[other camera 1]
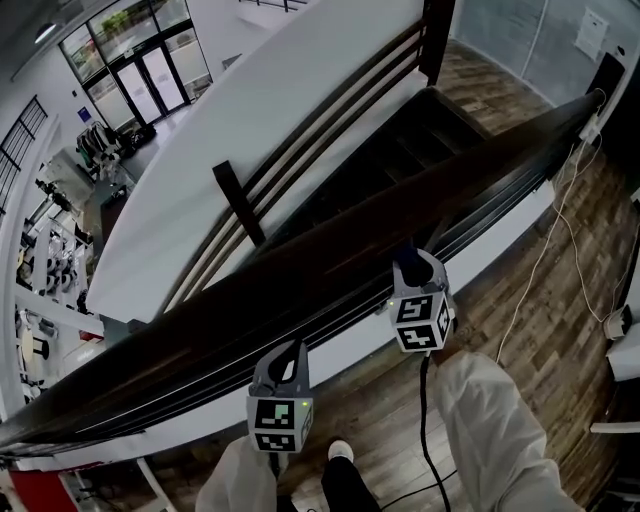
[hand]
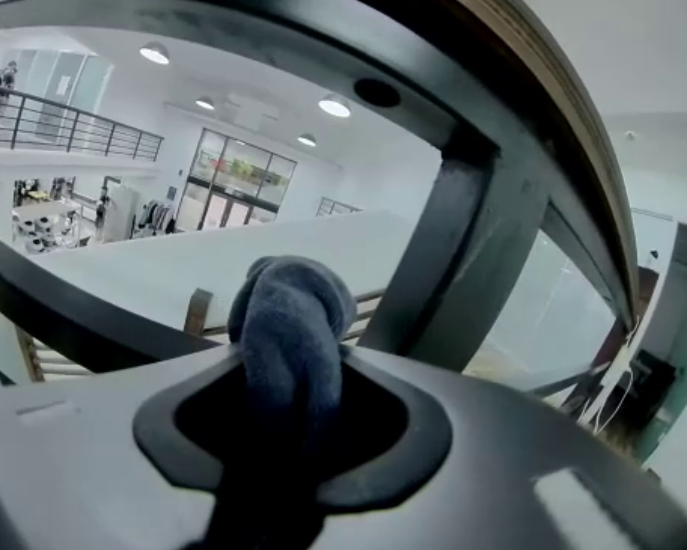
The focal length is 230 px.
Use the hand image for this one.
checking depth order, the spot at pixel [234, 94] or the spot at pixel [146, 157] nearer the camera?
the spot at pixel [234, 94]

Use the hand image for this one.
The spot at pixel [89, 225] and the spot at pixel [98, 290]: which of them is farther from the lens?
the spot at pixel [89, 225]

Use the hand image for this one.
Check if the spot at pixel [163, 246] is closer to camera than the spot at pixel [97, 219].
yes

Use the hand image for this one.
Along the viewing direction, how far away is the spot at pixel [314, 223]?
1.57 m

